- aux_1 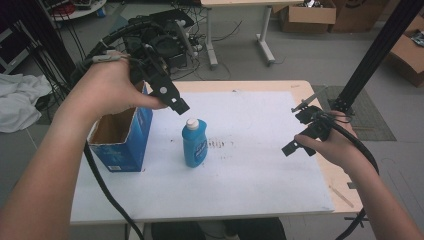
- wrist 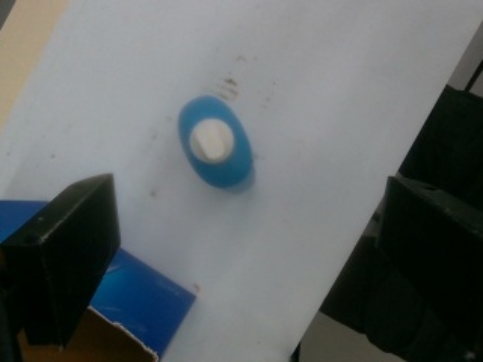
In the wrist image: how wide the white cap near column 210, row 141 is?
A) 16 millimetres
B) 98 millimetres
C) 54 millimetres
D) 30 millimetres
D) 30 millimetres
